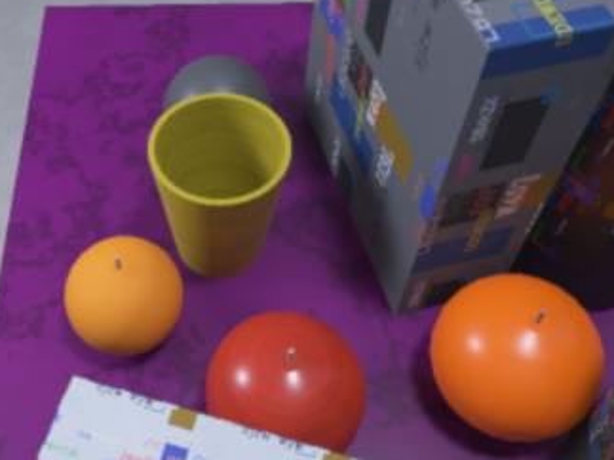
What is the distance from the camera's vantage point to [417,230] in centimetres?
40.8

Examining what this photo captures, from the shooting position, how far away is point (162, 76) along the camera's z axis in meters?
0.557

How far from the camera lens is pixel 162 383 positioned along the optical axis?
1.438ft

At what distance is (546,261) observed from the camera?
459 mm

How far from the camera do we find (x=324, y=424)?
373mm

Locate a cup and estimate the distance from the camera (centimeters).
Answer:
[219,166], 47.2 centimeters

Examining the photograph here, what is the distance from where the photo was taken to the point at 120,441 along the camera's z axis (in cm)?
32.8

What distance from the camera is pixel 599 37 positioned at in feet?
1.033
